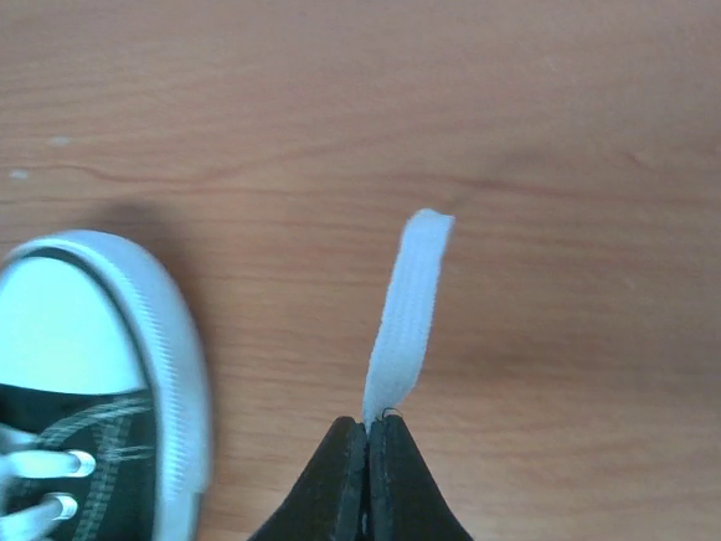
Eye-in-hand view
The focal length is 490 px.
Find the distance between the spot at pixel (101,93) and the spot at pixel (149,297). I need it in millimeters.
115 mm
what depth is the spot at pixel (134,348) at
I need it in millimeters.
It's roughly 161 mm from the lens.
checking depth order, the spot at pixel (101,93) or the spot at pixel (695,80) nearer the camera?
The spot at pixel (695,80) is closer.
